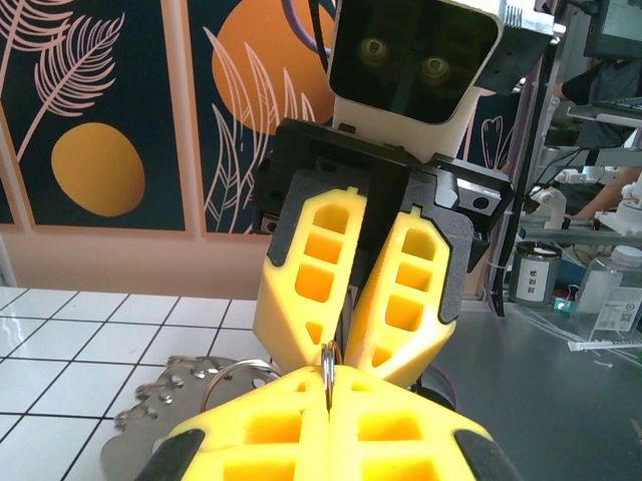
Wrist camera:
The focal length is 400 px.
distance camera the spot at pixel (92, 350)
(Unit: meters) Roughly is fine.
0.62 m
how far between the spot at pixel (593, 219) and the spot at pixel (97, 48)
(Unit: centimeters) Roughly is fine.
135 cm
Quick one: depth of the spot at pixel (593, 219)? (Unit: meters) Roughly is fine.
1.20 m
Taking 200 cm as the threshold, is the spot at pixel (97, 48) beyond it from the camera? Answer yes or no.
no
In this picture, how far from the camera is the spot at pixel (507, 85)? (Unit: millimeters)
121 mm
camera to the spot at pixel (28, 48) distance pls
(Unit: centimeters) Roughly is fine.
67 cm
